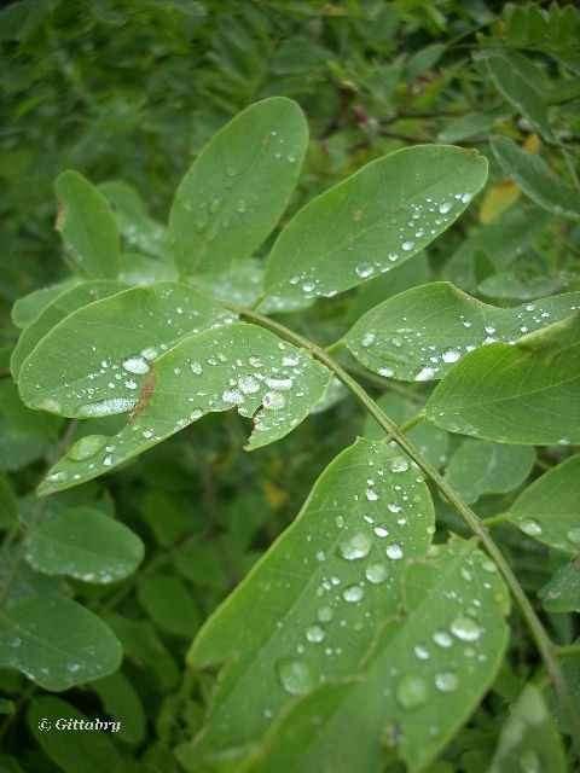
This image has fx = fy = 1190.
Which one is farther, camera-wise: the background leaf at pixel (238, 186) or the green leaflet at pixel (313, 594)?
As for the background leaf at pixel (238, 186) and the green leaflet at pixel (313, 594), the farther away is the background leaf.
